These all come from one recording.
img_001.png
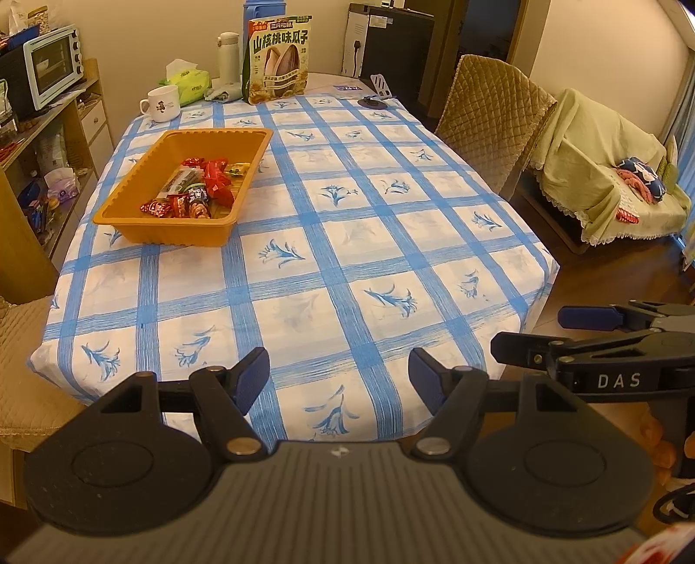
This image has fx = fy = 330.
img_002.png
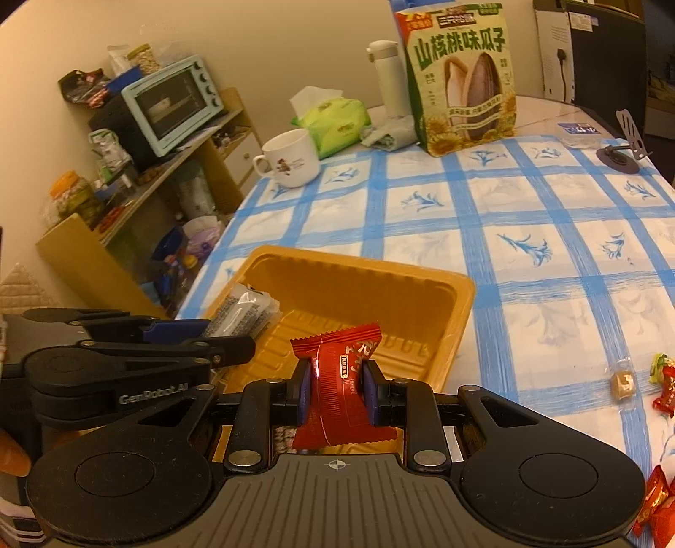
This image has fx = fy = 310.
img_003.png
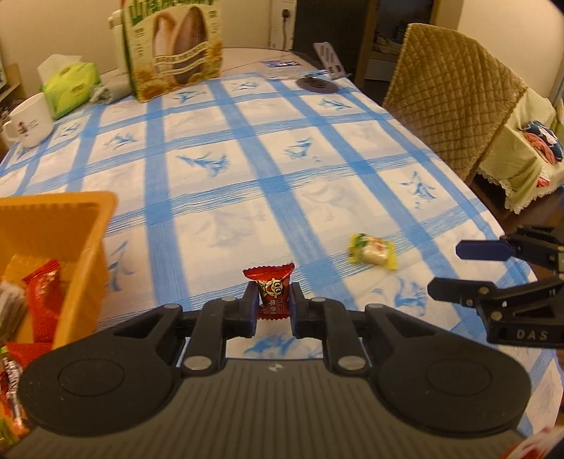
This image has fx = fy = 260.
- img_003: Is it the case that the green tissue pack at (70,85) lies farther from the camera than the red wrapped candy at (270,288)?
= Yes.
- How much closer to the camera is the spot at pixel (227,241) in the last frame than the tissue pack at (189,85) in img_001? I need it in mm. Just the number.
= 504
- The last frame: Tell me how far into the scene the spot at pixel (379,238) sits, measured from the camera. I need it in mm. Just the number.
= 223
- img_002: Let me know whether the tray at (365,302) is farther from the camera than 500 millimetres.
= No.
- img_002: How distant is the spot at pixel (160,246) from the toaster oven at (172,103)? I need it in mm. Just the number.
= 549
